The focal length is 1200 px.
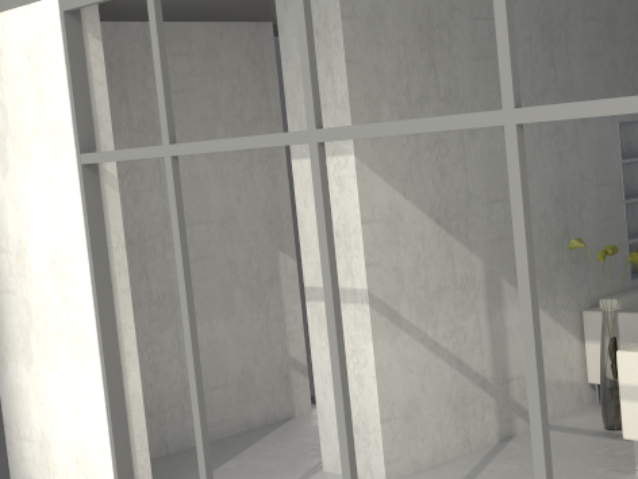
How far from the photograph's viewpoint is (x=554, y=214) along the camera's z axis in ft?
22.5

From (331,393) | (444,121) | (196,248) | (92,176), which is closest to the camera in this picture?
(444,121)

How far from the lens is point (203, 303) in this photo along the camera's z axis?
727 centimetres

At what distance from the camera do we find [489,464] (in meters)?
6.10

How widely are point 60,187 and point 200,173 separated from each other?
1472 millimetres

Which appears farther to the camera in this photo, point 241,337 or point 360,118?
point 241,337

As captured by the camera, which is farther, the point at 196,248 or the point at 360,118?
the point at 196,248

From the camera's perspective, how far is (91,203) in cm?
577

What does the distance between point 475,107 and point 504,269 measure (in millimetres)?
913

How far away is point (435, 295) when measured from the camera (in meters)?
6.23

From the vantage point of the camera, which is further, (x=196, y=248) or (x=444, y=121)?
(x=196, y=248)

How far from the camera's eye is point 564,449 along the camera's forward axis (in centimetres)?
621

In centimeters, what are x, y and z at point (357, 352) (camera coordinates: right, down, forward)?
(19, 57, 603)

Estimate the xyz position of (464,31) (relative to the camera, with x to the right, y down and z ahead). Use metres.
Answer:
(0.78, -1.11, 6.37)

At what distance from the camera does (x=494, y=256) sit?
652cm

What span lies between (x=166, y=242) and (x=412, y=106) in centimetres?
182

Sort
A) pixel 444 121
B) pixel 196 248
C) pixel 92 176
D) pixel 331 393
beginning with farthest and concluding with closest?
pixel 196 248 → pixel 331 393 → pixel 92 176 → pixel 444 121

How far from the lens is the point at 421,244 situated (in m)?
6.15

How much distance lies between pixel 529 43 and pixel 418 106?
98 cm

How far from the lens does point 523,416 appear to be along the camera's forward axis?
668cm

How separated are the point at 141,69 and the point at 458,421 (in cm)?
270

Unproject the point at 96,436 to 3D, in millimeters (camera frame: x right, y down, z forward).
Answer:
(-1066, 951, 5944)

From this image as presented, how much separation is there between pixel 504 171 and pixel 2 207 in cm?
267
